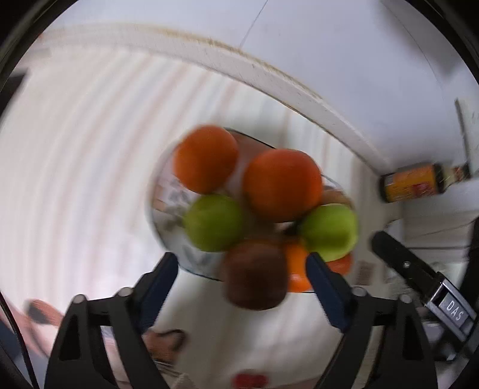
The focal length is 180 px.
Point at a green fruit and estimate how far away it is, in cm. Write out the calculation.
Location: (213, 222)
Opposite edges: (190, 239), (238, 204)
Span in the image = sqrt((238 - 190)^2 + (239 - 204)^2) = 59 px
Actual span ≈ 5.5 cm
Depth = focal length * actual span / span in the image = 180 * 5.5 / 59 = 16.8 cm
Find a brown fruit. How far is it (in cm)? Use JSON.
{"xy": [253, 268], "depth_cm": 14.0}
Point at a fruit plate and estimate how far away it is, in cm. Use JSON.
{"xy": [172, 199], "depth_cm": 18.9}
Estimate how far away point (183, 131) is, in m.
0.208
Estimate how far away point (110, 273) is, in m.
0.161
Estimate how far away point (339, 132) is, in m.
0.293
